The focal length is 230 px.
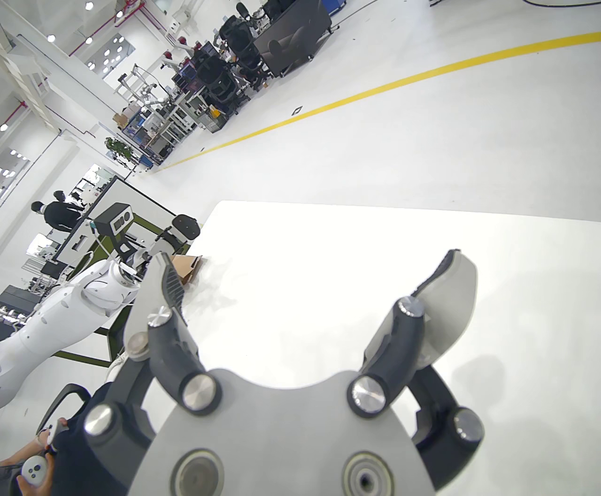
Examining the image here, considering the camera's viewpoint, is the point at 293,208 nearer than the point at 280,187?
Yes

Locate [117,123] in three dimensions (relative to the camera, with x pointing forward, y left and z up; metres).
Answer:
(4.427, 3.655, 2.257)

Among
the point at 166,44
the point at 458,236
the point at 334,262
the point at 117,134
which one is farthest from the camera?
the point at 166,44

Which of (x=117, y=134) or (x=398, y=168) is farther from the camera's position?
(x=117, y=134)

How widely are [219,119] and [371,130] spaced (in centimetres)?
304.6

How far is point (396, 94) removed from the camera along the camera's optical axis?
1541mm

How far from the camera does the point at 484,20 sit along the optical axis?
4.485ft

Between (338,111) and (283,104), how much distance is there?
1183 millimetres

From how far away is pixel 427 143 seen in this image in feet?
3.758

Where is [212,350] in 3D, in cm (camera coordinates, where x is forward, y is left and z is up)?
(42.4, 16.0, -22.9)

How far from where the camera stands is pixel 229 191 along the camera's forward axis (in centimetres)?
237.6

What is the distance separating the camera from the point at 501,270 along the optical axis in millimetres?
215

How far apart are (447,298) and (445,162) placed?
1.216 m

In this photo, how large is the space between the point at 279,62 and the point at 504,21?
2.478m

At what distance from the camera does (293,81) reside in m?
3.012

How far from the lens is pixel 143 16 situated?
4880 mm

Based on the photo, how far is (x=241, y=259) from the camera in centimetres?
51.9
